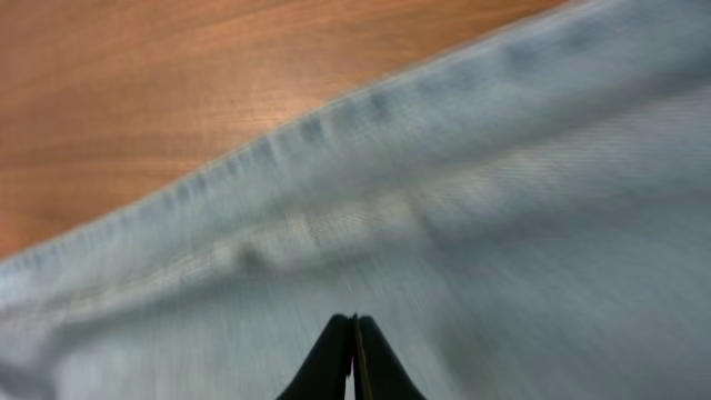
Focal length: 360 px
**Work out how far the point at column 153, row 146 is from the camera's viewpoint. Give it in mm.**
206

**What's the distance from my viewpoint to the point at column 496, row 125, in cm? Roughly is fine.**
12

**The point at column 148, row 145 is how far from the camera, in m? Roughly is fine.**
0.21

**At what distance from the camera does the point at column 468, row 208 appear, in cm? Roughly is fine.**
12

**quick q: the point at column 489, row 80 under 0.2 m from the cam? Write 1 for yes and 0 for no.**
1

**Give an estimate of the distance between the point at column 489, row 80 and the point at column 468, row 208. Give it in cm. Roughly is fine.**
4

